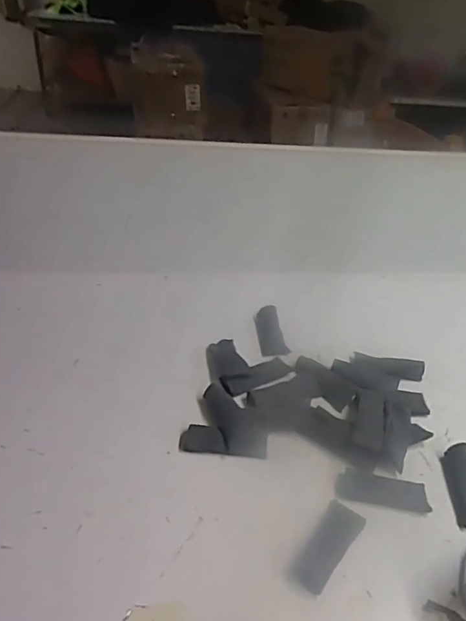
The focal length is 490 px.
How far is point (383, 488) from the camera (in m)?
0.59
